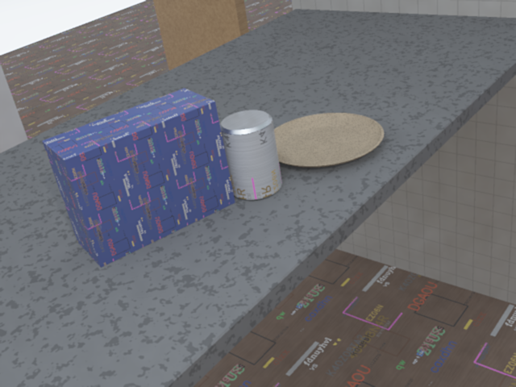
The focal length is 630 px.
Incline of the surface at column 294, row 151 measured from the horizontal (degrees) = 0
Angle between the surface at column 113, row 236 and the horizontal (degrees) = 90
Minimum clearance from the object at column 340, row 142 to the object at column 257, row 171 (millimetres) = 21
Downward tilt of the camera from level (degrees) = 29
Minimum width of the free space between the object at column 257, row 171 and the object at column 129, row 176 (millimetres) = 7
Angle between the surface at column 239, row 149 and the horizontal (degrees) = 90
